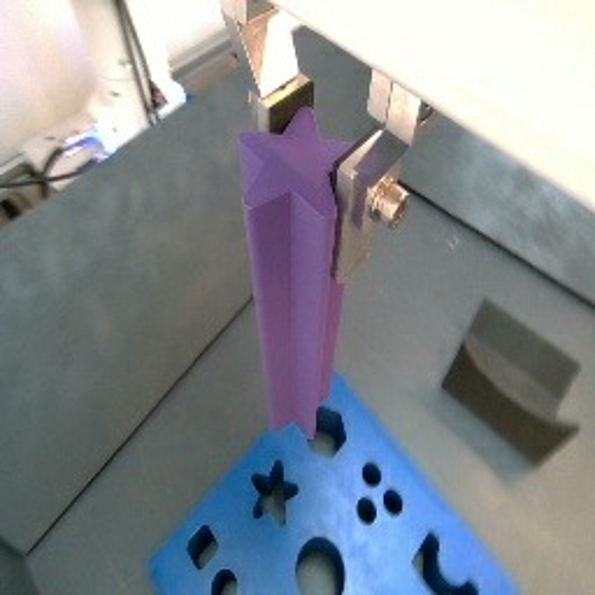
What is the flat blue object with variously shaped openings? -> A shape-sorting board
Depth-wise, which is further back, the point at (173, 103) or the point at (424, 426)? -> The point at (173, 103)
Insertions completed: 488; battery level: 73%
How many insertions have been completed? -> 488 insertions
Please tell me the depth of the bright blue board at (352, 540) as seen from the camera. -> 32.3 centimeters
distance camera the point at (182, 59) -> 92.4 centimeters
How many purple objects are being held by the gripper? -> One
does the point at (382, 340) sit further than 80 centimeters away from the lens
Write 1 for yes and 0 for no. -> 0
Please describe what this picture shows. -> A robotic gripper holds a long purple star-shaped block above a blue board with shaped cutouts, while a dark grey block with a curved side rests on the grey surface nearby.
